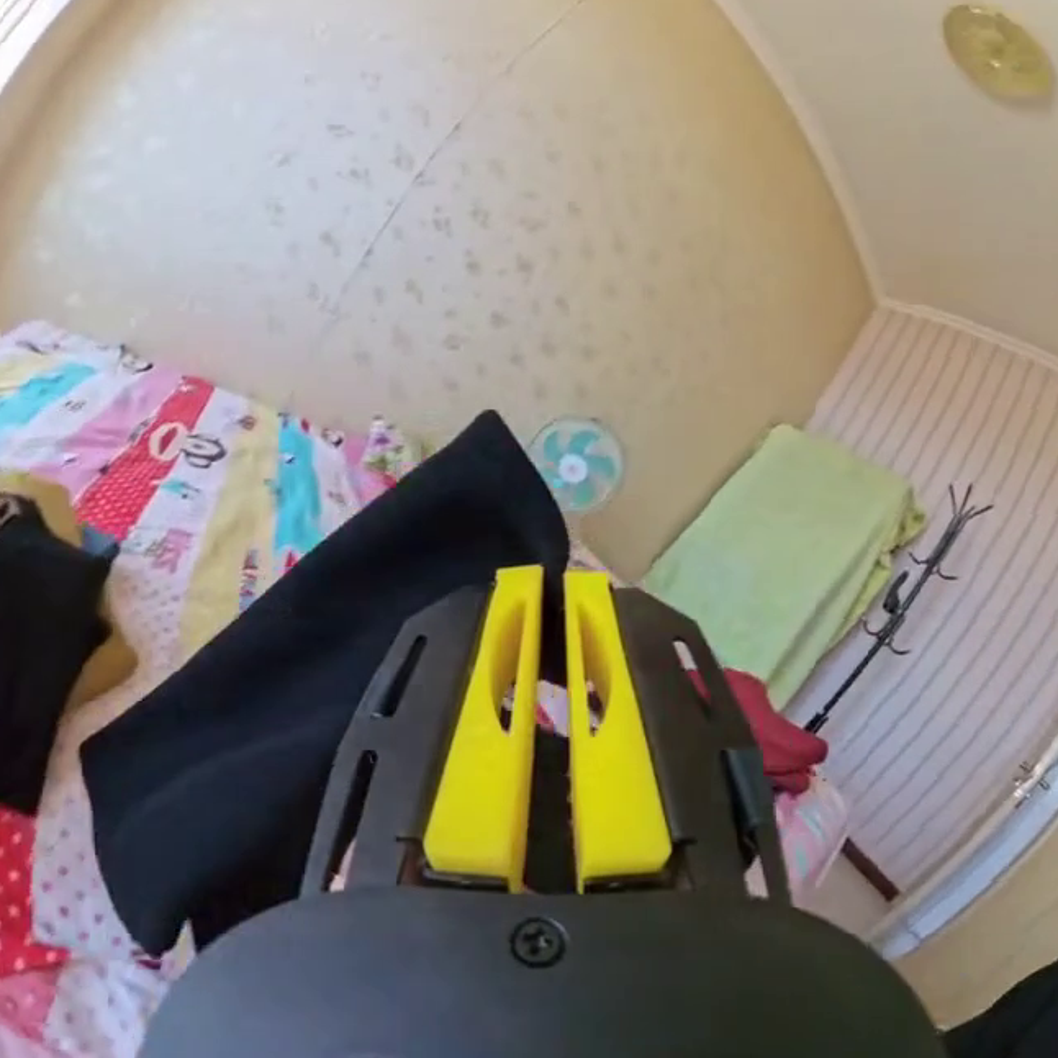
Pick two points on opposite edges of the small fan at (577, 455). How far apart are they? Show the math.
Actual span ≈ 39.2 cm
Endpoints: (556, 419), (605, 500)
Span in pixels = sqrt((605 - 556)^2 + (500 - 419)^2) = 95 px
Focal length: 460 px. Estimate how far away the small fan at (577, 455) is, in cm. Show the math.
Distance = focal length * actual span / span in pixels = 460 * 39.2 / 95 = 189.8 cm
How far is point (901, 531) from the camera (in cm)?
235.4
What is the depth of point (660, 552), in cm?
289.0
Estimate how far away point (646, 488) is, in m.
2.513
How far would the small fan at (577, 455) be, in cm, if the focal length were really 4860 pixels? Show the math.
Distance = focal length * actual span / span in pixels = 4860 * 39.2 / 95 = 2005.4 cm
